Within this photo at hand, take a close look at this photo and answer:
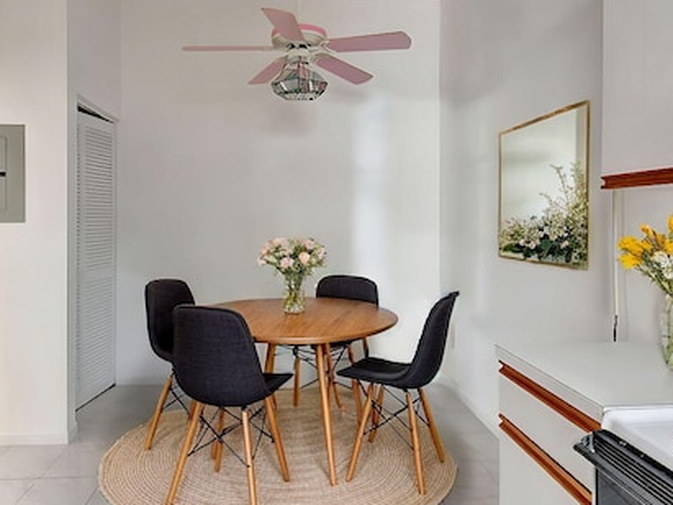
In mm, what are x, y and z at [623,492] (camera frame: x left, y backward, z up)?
(-582, -1078, -488)

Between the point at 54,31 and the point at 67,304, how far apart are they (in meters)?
1.62

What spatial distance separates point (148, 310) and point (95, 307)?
1086 mm

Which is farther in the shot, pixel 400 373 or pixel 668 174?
pixel 400 373

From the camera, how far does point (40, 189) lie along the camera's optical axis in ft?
9.70

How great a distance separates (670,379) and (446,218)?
9.70 ft

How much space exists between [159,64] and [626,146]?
361 cm

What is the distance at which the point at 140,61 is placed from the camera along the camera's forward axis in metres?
4.05

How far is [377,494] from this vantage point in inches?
97.8

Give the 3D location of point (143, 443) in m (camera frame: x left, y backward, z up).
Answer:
(1.14, -2.99, -1.12)

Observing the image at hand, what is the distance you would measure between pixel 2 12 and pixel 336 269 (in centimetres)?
286

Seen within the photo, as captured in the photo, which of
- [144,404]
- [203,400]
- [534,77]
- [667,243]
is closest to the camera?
[667,243]

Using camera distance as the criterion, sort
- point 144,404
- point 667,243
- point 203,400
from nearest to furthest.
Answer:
1. point 667,243
2. point 203,400
3. point 144,404

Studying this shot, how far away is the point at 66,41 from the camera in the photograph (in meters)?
2.94

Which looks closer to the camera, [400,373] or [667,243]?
[667,243]

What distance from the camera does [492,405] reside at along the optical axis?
328 centimetres

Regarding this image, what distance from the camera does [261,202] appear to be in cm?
422

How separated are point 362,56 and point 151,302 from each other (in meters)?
2.68

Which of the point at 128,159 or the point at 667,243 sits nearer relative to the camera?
the point at 667,243

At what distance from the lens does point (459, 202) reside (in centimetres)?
395

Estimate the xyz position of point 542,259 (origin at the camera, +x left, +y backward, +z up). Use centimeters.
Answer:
(-106, -268, -4)

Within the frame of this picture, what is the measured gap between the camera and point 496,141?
3.26 meters

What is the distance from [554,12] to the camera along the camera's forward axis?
98.4 inches
